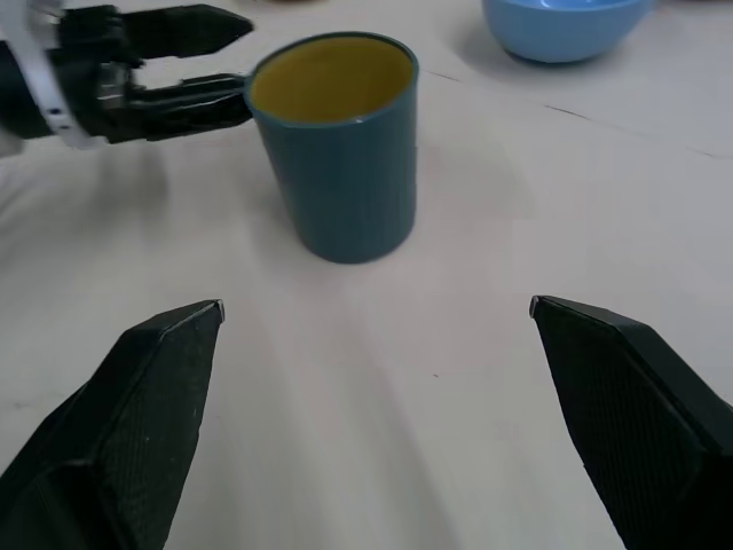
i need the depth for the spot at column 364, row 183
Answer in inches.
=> 8.3in
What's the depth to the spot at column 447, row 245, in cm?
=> 25.6cm
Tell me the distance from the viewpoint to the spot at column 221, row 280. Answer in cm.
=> 26.1cm
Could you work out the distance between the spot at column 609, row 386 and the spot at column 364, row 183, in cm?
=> 15.5cm
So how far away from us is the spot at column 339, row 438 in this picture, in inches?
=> 7.8in
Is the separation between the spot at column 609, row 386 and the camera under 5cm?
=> No
